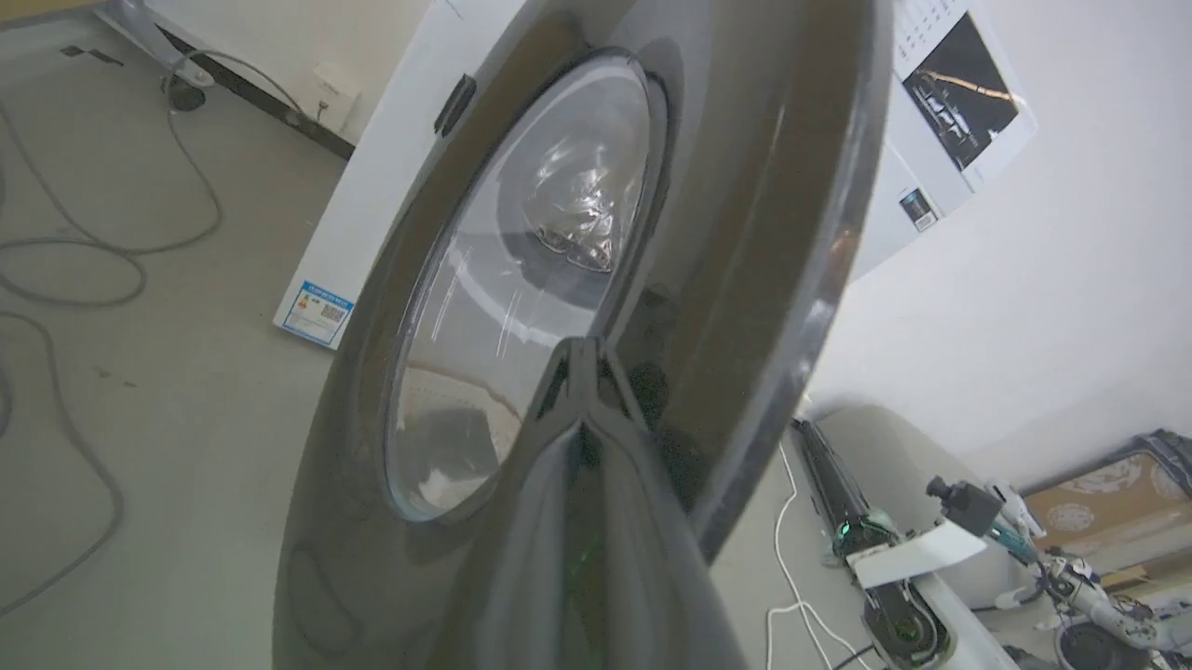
With the gripper opened to 20 cm, will the wall socket fit between the fingers? Return a boolean.

true

Checking: how far is the wall socket from my camera right now?

92.6 cm

